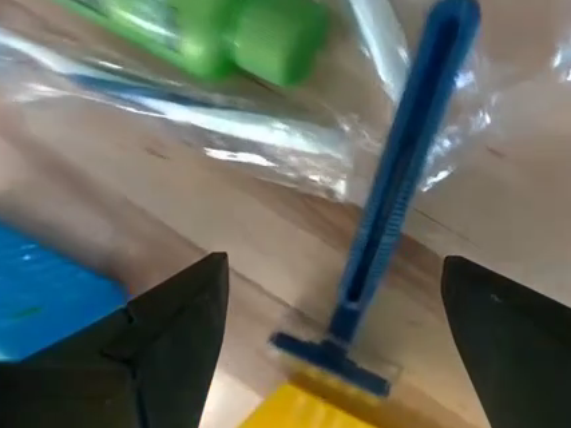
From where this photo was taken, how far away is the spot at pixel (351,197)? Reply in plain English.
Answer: Along the camera's viewing axis, the spot at pixel (351,197) is 0.128 metres out.
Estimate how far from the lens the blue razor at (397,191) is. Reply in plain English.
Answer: The distance between the lens and the blue razor at (397,191) is 0.114 metres.
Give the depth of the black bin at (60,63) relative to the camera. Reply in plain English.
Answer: I can't see the black bin here.
